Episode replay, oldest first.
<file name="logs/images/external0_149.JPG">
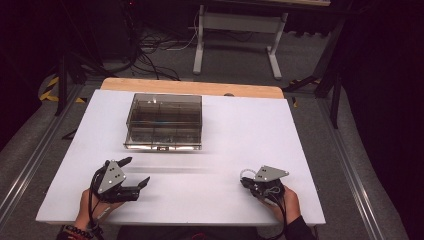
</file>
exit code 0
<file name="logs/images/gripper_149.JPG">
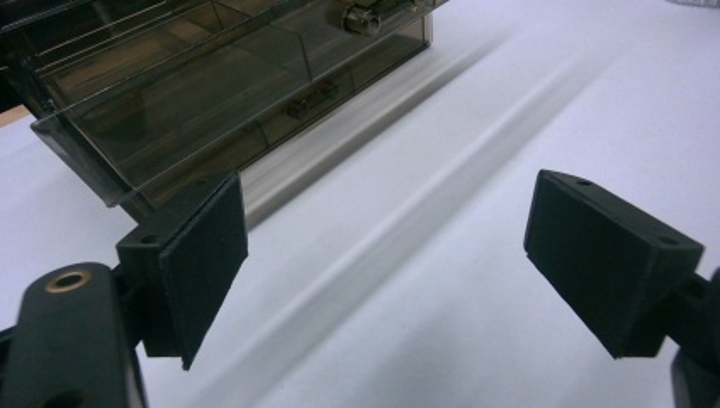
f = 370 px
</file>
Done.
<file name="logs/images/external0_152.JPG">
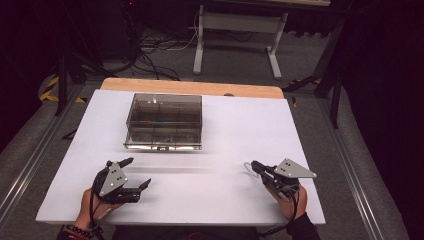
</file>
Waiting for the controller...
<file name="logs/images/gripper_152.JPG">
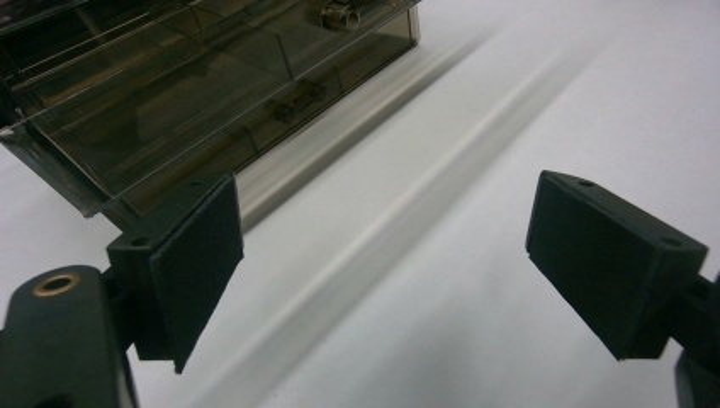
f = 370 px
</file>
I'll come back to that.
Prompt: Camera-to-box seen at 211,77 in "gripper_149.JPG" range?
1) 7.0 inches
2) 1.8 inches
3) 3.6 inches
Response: 1) 7.0 inches

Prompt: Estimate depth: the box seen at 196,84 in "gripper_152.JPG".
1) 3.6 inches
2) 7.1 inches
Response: 2) 7.1 inches

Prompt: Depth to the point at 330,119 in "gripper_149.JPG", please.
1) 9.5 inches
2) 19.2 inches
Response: 1) 9.5 inches

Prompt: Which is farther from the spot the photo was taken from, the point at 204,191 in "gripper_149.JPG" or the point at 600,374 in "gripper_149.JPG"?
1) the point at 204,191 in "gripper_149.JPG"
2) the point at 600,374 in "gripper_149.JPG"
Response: 2) the point at 600,374 in "gripper_149.JPG"

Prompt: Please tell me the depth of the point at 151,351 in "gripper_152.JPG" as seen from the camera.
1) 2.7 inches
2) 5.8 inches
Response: 1) 2.7 inches

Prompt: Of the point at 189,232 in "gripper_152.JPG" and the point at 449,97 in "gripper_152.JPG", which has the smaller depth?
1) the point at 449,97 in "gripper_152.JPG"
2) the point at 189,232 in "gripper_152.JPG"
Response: 2) the point at 189,232 in "gripper_152.JPG"

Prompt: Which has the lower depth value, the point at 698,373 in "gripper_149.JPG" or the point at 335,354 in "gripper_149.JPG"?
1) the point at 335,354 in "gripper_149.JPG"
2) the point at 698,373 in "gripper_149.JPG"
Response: 2) the point at 698,373 in "gripper_149.JPG"

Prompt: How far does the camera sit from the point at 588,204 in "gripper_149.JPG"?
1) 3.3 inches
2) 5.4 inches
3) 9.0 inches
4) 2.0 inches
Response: 1) 3.3 inches

